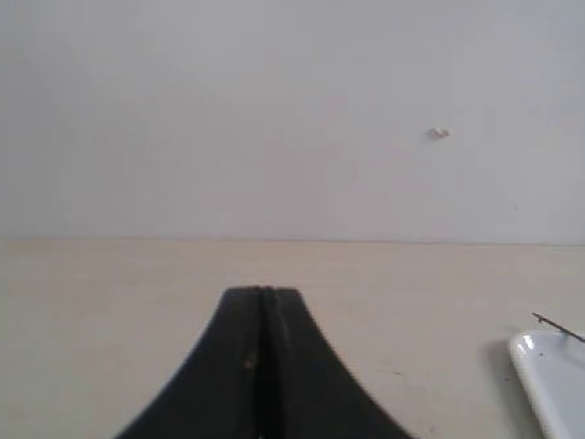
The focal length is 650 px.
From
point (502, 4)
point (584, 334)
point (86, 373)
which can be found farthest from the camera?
point (502, 4)

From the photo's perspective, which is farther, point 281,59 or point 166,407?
point 281,59

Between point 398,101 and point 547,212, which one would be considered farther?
point 547,212

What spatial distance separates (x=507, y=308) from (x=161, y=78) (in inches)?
15.39

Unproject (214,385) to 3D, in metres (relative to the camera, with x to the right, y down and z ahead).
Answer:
(-0.010, 0.021, 0.084)

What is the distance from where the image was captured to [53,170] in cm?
68.4

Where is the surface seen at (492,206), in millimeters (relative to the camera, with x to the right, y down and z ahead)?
(212, -15, 706)

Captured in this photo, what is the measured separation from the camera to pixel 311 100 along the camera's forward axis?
65.5cm

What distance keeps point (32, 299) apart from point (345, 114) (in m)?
0.35

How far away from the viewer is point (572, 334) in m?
0.55

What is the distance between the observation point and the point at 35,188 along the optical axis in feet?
2.27

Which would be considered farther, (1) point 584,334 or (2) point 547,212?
(2) point 547,212

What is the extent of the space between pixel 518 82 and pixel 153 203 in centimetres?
39.5

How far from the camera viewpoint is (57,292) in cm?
61.5

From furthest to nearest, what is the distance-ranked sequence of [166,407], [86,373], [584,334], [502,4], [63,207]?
[63,207], [502,4], [584,334], [86,373], [166,407]

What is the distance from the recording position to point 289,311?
0.351 feet

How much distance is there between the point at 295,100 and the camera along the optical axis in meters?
0.65

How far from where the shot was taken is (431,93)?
2.143ft

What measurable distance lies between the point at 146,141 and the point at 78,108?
7.6 cm

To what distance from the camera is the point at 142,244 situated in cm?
71.2

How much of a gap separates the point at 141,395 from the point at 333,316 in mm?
183

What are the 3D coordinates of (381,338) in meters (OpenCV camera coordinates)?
(0.073, 0.098, 0.555)

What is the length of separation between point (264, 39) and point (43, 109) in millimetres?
239
